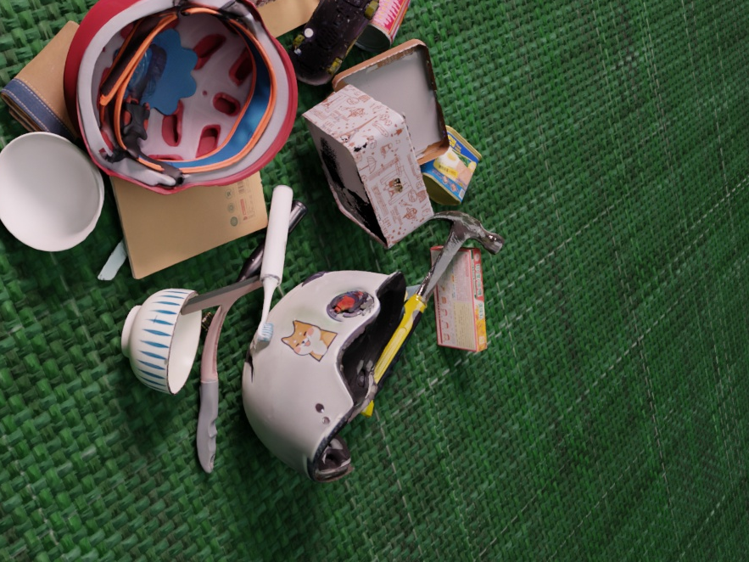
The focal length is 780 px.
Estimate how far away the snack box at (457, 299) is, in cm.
118.2
